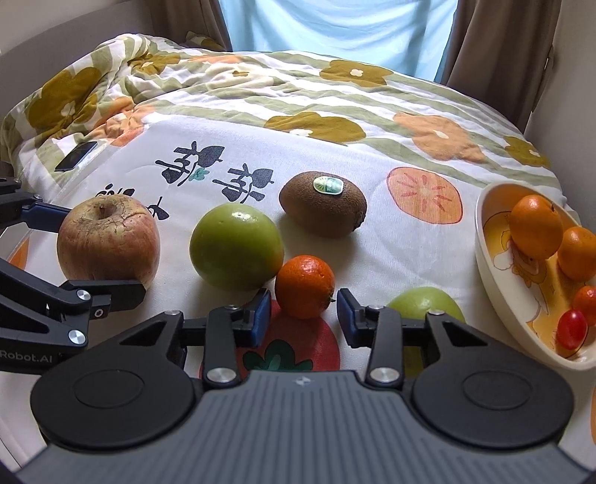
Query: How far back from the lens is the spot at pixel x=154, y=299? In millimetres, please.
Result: 163
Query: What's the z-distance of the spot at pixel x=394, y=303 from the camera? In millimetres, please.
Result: 138
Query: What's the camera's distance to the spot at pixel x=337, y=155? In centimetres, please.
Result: 28
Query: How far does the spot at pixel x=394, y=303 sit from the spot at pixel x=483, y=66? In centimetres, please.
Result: 141
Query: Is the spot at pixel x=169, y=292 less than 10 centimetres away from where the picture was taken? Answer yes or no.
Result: No
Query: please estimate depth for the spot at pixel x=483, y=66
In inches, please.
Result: 37
